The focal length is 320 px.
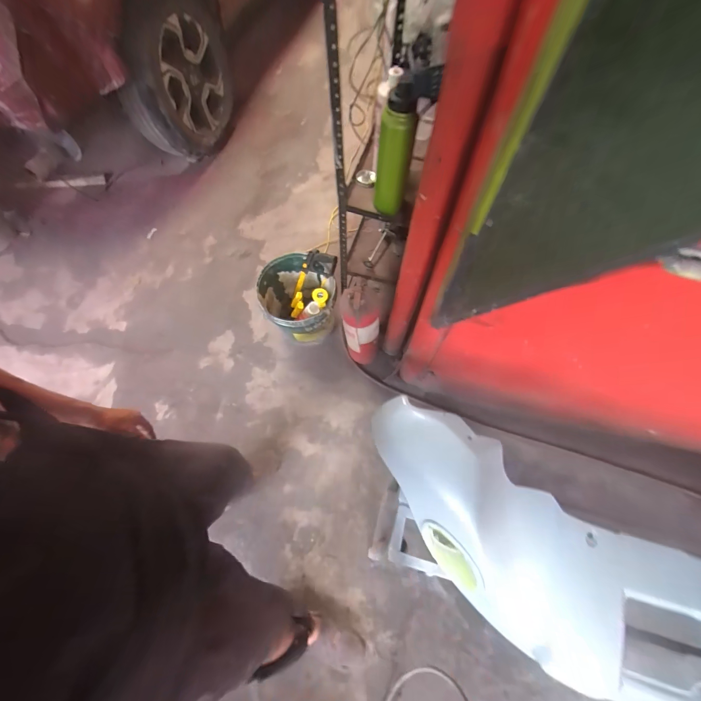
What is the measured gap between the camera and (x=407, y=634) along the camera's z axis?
40.54 inches

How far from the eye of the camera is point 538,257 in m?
0.556

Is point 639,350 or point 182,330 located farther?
point 182,330

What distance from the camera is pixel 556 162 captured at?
0.413m

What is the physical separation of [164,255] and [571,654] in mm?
2007

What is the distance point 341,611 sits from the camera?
3.407 feet

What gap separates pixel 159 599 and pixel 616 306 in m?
0.936

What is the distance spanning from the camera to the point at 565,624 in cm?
62.7

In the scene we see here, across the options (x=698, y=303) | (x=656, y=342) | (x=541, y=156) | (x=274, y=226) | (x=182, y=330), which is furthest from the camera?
(x=274, y=226)

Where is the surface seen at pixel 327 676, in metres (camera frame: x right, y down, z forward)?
(-0.073, 1.042, 1.011)

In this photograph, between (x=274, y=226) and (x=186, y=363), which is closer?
(x=186, y=363)

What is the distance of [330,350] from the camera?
1416mm

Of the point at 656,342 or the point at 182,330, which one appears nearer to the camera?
the point at 656,342

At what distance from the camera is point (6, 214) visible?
1.675 meters

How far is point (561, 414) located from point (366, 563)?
0.876m

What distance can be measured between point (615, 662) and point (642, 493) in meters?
0.761

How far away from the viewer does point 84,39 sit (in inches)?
44.59

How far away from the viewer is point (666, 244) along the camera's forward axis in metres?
0.466

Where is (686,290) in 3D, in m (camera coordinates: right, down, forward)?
(0.632, -0.113, 0.596)

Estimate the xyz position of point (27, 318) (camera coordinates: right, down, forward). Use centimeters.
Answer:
(-155.9, -15.4, 152.9)

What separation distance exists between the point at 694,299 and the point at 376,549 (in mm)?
1111

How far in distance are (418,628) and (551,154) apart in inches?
52.07

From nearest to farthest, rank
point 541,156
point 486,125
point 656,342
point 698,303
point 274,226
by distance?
point 541,156, point 486,125, point 698,303, point 656,342, point 274,226
